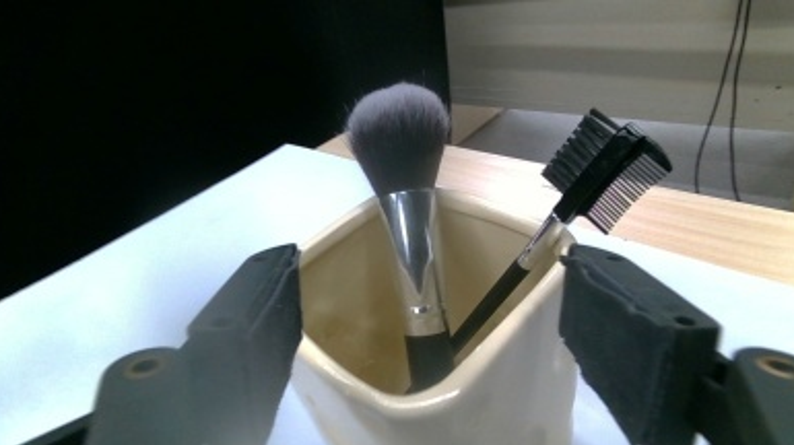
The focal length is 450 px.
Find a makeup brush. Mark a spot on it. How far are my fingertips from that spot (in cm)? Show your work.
Where the fingertips would meet: pixel (428, 272), depth ~ 11.2 cm
Makeup brush: pixel (399, 120), depth ~ 15.1 cm
Ahead = object depth - fingertip depth = 15.1 - 11.2 = 3.9 cm
Right of the fingertips ~ -0.7 cm
Down from the fingertips ~ -4.9 cm
Straight-line distance = sqrt(ahead**2 + right**2 + down**2) = sqrt(3.9**2 + (-0.7)**2 + (-4.9)**2) = 6.3 cm
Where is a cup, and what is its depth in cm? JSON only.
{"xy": [469, 437], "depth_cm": 11.1}
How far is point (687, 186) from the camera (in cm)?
129.2
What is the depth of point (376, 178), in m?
0.156
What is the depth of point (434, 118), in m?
0.153
